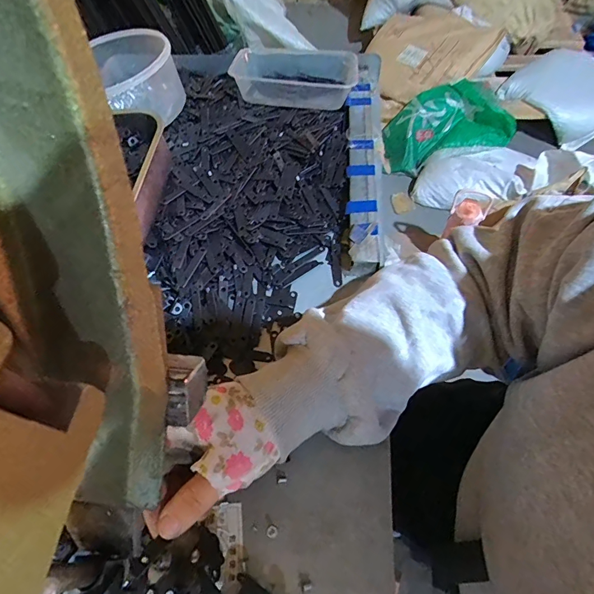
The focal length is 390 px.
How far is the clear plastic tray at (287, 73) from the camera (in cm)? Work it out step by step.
Edge pixels: (227, 73), (358, 76)
Physical size ~ 17.9 cm
Size in the image = sqrt((358 - 227)**2 + (76 - 73)**2) = 131 px
Depth = focal length * physical size / size in the image = 390 * 17.9 / 131 = 53.3 cm
